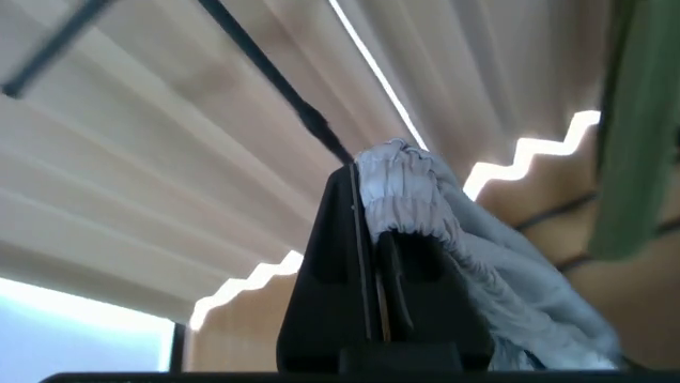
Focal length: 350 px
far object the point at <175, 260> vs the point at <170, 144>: the point at <175, 260>
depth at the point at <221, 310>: 1573 mm
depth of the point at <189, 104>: 743 mm
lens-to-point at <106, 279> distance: 1267 mm
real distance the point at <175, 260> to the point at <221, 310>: 452 mm
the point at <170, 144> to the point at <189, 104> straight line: 136 mm
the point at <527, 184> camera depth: 1116 mm
